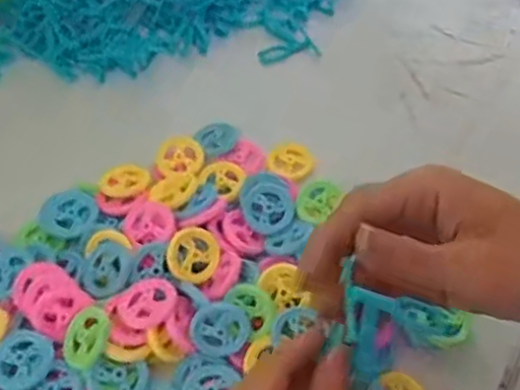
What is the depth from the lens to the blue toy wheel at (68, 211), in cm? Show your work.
Edges: (36, 216), (99, 216)
Physical span parallel to the image plane ≈ 3.6 cm
Apparent span = 99 - 36 = 63 px
Focal length ≈ 660 px
Depth = focal length * physical span / apparent span = 660 * 3.6 / 63 = 37.7 cm
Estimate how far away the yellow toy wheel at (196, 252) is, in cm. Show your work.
Edges: (193, 226), (194, 285)
Physical span parallel to the image plane ≈ 3.2 cm
Apparent span = sqrt((194 - 193)^2 + (285 - 226)^2) = 59 px
Depth = focal length * physical span / apparent span = 660 * 3.2 / 59 = 35.8 cm
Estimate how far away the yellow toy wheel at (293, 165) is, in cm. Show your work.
Edges: (270, 151), (313, 172)
Physical span parallel to the image plane ≈ 3.0 cm
Apparent span = sqrt((313 - 270)^2 + (172 - 151)^2) = 48 px
Depth = focal length * physical span / apparent span = 660 * 3.0 / 48 = 41.2 cm
